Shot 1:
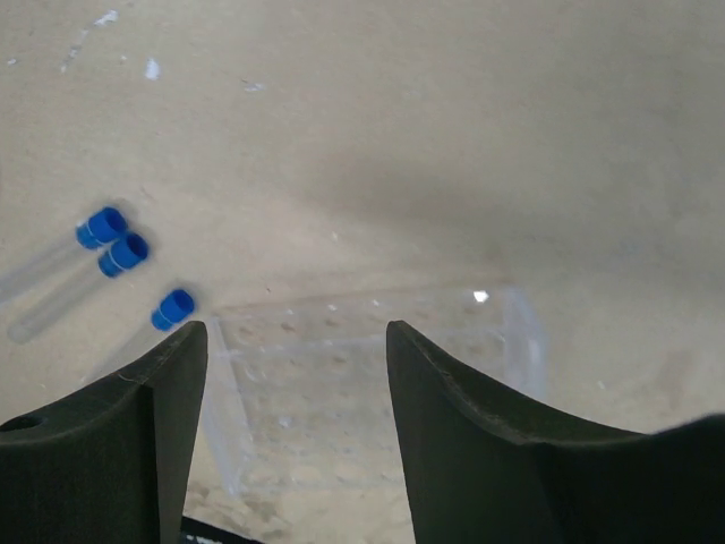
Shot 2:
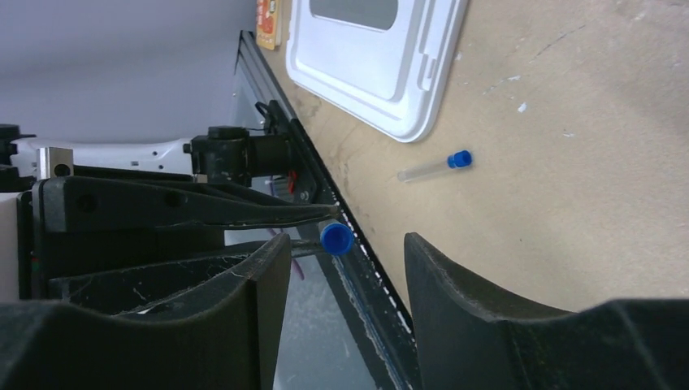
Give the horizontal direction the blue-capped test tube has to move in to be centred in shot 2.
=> left
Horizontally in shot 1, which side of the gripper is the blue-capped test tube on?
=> left
